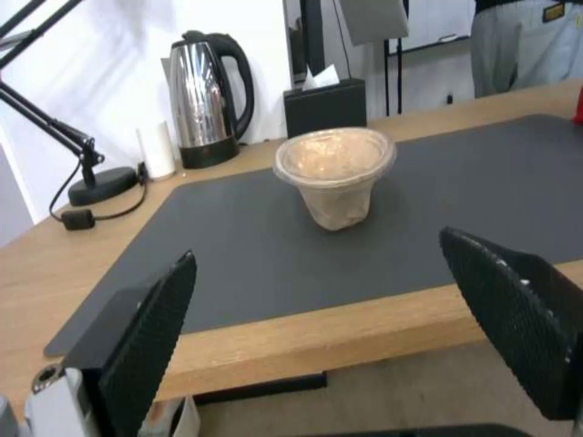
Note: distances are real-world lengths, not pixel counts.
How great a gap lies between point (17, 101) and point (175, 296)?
758mm

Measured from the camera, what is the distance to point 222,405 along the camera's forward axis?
1.271m

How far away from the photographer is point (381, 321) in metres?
0.234

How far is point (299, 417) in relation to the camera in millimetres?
1173

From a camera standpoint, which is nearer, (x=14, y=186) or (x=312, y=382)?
(x=14, y=186)

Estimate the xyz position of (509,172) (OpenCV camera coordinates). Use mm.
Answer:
(302, -52, 406)

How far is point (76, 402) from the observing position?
0.062 m

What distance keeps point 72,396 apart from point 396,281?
24.9 cm

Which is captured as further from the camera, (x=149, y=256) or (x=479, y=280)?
(x=149, y=256)

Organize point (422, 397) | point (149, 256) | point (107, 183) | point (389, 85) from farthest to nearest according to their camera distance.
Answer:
point (389, 85), point (422, 397), point (107, 183), point (149, 256)

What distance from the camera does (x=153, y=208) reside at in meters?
0.549

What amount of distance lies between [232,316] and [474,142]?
0.499 meters

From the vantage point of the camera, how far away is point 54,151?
85.8 cm

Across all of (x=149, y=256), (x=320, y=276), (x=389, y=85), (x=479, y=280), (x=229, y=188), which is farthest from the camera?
(x=389, y=85)

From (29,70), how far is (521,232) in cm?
110.2

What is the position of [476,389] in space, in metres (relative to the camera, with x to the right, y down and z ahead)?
(0.737, 0.498, 1.166)

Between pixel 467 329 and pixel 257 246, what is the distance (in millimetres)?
228

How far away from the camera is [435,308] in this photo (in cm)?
23.3

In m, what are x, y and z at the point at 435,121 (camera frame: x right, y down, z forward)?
(0.351, -0.184, 0.716)

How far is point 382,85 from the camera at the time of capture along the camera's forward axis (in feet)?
9.515

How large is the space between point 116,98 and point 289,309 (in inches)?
31.31

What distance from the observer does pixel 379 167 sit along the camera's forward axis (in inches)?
11.79

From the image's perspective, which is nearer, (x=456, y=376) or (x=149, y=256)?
(x=149, y=256)
